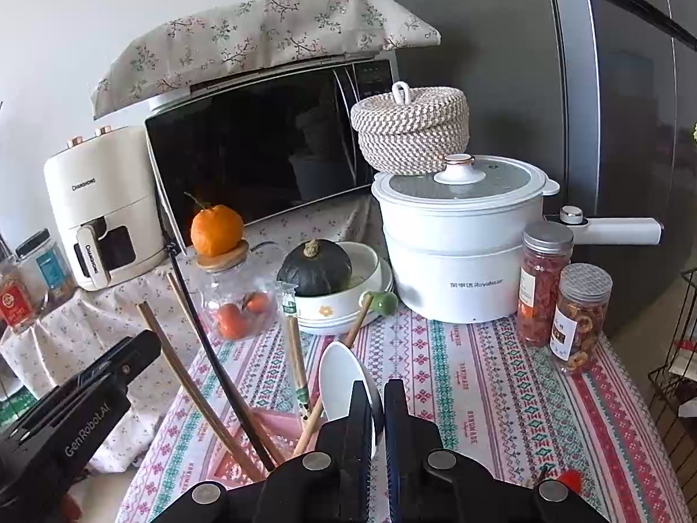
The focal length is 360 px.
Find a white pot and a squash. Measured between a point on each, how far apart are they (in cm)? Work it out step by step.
White pot: at (453, 225), depth ≈ 37.9 cm
Squash: at (318, 267), depth ≈ 47.1 cm
Difference across the image ≈ 16.6 cm
Depth difference = 47.1 - 37.9 = 9.2 cm
Distance = √(difference across the image² + depth difference²) = √(16.6² + 9.2²) = 19.0 cm
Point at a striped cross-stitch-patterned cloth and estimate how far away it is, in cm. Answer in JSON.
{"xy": [501, 405], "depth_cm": 36.0}
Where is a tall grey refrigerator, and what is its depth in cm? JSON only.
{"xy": [572, 78], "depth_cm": 42.8}
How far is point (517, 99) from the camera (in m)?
0.554
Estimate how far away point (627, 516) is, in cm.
21.6
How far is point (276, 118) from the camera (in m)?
0.531
